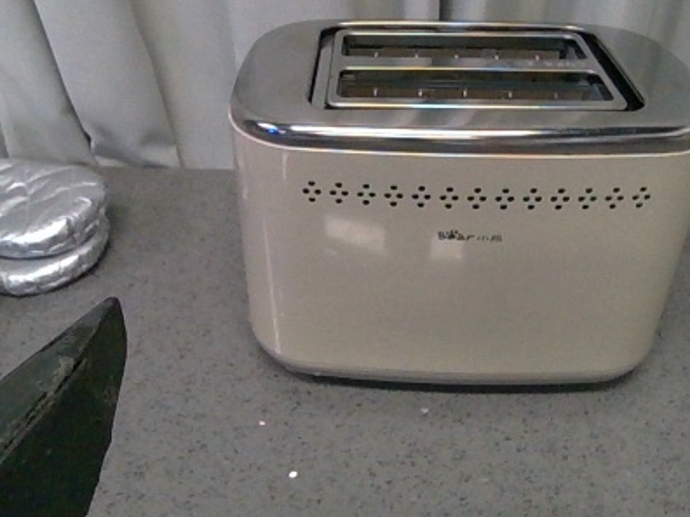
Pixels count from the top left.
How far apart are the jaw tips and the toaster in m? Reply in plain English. Measured at the fingertips, my distance to the toaster is 0.243 m.
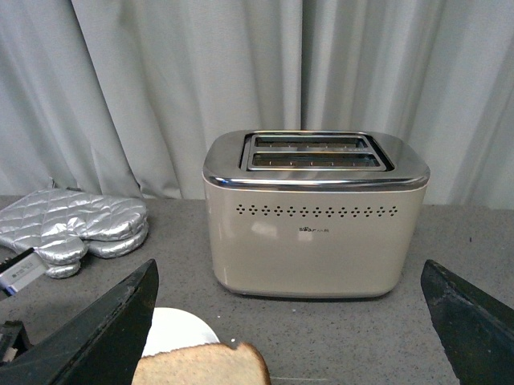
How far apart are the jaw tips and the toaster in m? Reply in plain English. Measured at the fingertips, my distance to the toaster is 0.239 m.
